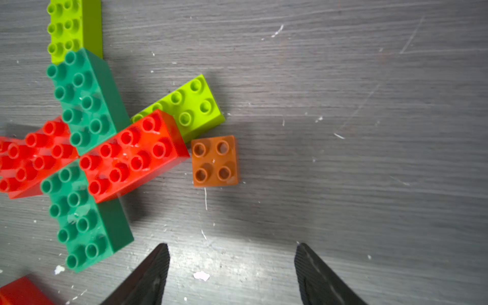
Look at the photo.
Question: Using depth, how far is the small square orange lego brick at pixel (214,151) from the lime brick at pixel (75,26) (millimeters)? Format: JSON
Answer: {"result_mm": 154}

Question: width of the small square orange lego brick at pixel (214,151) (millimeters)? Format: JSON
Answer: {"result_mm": 32}

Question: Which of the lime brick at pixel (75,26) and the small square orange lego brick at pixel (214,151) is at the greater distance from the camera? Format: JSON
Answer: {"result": "lime brick"}

